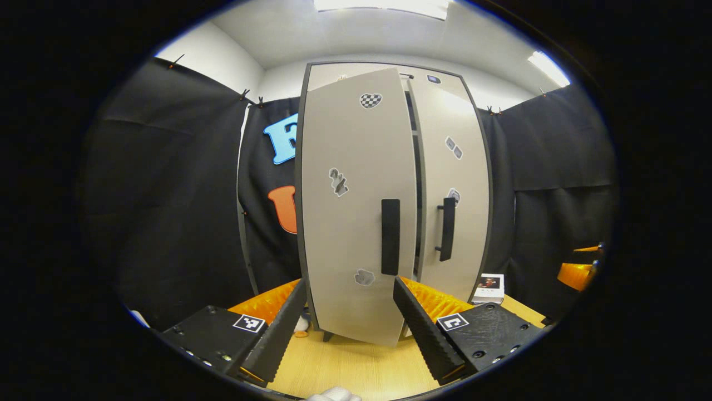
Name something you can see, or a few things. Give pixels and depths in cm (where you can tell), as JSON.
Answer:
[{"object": "shoe cabinet", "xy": [389, 195], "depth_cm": 30.4}, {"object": "wooden table", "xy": [356, 367]}]

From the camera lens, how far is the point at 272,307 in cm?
8.9

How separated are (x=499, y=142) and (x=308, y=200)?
1.310 meters

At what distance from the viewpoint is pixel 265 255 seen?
1.150m

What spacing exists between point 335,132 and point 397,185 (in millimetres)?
190

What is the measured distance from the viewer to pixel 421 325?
0.249ft

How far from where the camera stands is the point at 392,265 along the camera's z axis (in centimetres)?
29.9

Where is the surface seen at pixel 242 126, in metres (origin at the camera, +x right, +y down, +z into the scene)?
(-0.875, -0.680, 1.074)

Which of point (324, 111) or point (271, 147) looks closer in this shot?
point (324, 111)

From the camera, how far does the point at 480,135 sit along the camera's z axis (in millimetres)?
359

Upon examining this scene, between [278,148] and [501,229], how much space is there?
164.8 centimetres

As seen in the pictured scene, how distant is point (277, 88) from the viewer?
1422 millimetres

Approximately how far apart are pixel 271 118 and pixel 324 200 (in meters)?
1.195

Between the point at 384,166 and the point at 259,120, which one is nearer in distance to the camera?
the point at 384,166

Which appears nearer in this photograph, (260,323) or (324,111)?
(260,323)

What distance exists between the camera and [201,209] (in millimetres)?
734

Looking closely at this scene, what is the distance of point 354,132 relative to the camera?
1.093 ft

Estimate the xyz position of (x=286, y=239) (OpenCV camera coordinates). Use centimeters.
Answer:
(-47.0, 28.9, 115.1)
